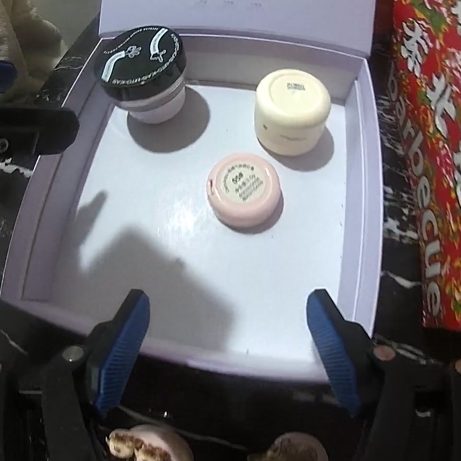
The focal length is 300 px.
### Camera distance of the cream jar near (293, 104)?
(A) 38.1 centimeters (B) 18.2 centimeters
(B) 18.2 centimeters

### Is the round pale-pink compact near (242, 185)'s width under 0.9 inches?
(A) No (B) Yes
(A) No

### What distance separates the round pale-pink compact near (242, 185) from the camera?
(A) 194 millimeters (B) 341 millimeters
(A) 194 millimeters

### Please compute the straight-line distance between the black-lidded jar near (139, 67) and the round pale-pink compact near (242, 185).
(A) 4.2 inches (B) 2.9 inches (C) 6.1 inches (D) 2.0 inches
(A) 4.2 inches

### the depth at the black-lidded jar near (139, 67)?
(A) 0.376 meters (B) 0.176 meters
(B) 0.176 meters

